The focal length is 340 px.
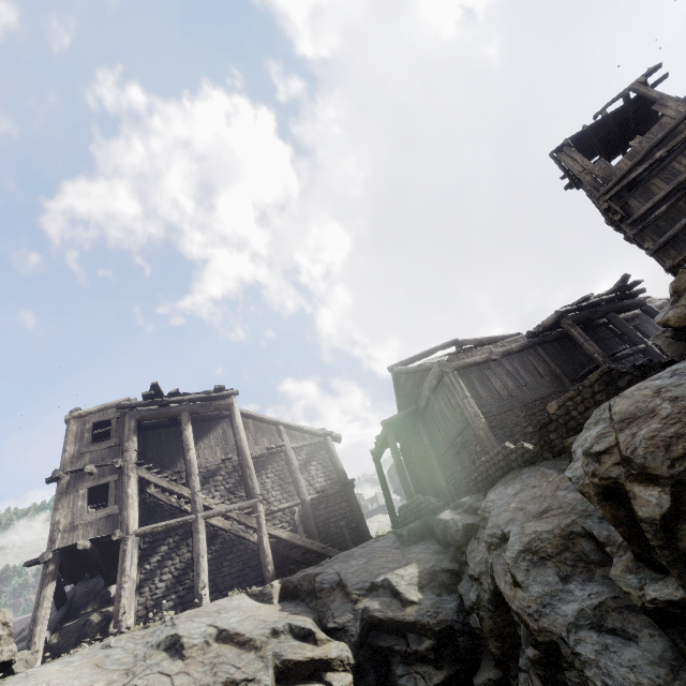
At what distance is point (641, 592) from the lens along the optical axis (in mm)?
3631

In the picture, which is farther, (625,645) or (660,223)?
(660,223)

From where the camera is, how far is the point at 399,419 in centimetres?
1909

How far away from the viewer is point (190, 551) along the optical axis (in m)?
14.5

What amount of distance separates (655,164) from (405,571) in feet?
48.1

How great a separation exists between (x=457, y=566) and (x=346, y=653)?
3.80 m

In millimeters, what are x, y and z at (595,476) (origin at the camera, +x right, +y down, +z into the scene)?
(3070, 1623, 4172)

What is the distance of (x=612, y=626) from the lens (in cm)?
461

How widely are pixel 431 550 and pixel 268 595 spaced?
548cm

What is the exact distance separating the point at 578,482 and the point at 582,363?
14263mm

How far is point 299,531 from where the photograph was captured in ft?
47.0

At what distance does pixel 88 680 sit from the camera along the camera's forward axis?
7.06 m

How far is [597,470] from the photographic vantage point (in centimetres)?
412

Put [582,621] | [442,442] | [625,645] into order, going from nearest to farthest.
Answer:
[625,645] → [582,621] → [442,442]

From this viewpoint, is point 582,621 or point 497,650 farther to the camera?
point 497,650

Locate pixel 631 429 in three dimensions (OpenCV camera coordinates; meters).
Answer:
(3.34, 1.00, 3.96)

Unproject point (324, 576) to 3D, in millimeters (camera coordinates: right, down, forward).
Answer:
(-633, 7864, 11570)

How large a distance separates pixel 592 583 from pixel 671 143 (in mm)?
12371

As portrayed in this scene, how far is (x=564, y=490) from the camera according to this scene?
6.81 metres

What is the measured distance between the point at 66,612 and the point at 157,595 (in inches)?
111

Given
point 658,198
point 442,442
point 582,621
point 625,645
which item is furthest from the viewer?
point 442,442

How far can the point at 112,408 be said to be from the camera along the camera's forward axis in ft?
50.8

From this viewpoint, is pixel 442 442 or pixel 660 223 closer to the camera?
pixel 660 223
